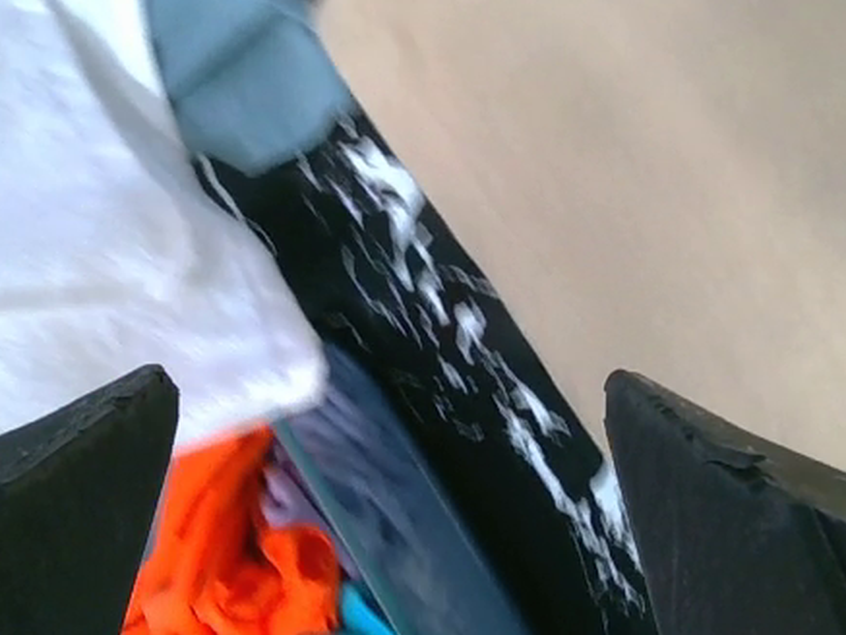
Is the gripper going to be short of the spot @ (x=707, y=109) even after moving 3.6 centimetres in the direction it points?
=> Yes.
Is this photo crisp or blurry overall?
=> Blurry overall
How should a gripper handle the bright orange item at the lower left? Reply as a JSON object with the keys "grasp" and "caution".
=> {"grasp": "pinch a raised fold and lift slowly", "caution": "it looks soft and crumpled, so avoid snagging the things beside it"}
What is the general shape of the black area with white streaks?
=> It is a long, straight band running diagonally.
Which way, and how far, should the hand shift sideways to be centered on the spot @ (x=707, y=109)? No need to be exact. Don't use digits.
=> Right: eight centimetres.
